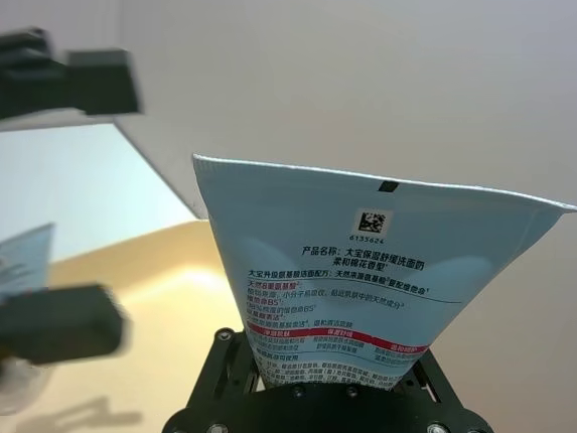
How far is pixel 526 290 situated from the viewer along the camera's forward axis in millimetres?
283

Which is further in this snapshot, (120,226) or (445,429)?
(120,226)

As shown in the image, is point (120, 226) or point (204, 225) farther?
point (120, 226)

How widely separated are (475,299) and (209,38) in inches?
15.50

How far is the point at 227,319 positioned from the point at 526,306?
0.304 m

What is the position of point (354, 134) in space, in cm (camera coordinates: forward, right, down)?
(35.4, 5.9, -7.3)

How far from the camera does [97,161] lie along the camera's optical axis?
59.6 cm

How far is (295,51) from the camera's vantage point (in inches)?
14.89

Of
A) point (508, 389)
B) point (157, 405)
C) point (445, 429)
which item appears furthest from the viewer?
point (157, 405)

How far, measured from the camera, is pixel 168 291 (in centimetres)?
46.1

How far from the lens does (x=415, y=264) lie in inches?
3.50

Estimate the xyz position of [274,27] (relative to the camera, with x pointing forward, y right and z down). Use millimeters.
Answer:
(389, -14, -185)

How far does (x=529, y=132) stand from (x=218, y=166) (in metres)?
0.253

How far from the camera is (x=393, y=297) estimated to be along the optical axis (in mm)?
96

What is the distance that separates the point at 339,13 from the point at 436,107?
4.67 inches

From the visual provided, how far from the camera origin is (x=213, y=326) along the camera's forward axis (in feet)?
1.457

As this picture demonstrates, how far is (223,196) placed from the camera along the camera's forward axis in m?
0.083

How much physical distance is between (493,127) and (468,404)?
0.236m

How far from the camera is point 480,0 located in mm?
259

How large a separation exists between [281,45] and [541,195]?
0.265 m

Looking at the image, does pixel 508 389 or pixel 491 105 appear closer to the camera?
pixel 491 105

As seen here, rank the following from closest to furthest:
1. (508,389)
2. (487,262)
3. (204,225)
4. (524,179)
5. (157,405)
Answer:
(487,262) → (524,179) → (508,389) → (157,405) → (204,225)

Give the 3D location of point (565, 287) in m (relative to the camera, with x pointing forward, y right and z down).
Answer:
(0.264, 0.188, 0.048)
